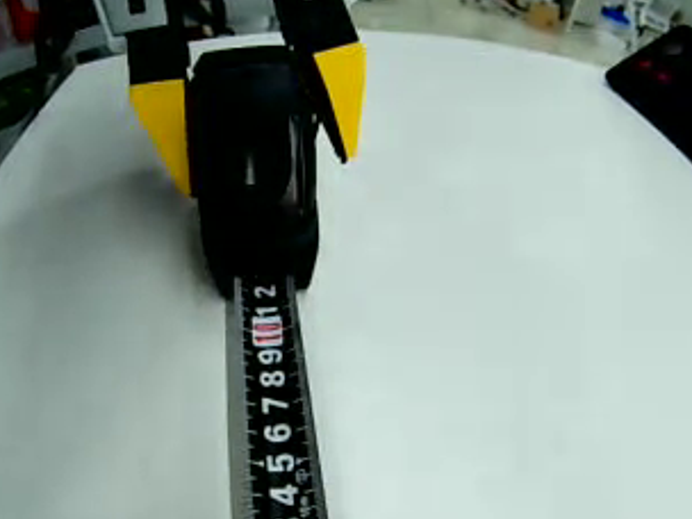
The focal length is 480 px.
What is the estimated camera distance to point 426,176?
0.902 feet

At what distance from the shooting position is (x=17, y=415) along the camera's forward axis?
146 millimetres

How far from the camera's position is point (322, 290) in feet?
0.67

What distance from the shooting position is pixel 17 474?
5.07 inches

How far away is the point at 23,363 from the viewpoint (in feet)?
0.54

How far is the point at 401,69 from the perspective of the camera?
41.2 cm

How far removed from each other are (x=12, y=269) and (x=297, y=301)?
15.5 cm

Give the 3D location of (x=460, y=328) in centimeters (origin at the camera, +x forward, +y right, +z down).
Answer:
(19.3, 4.7, 2.7)

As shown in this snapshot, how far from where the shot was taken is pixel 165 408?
15.6 cm

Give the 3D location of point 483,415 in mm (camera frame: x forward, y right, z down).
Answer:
(163, 51, 54)

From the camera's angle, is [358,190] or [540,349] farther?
[358,190]

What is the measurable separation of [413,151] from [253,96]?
0.477ft

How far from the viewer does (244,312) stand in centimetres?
17.5

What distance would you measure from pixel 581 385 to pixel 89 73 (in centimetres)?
50.5

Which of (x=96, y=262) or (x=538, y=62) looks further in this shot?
(x=538, y=62)

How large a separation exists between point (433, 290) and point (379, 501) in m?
0.10

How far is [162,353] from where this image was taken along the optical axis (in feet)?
0.57

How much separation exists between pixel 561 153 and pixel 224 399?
281 mm

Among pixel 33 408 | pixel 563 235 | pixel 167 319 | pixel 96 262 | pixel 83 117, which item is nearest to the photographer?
pixel 33 408

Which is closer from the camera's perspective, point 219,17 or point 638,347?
point 638,347

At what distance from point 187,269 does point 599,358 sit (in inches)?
7.35

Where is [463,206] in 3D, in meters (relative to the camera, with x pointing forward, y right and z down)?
(0.255, 0.063, -0.030)

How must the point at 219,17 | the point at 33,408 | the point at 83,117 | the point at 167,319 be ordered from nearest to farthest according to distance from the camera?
the point at 33,408 → the point at 167,319 → the point at 83,117 → the point at 219,17
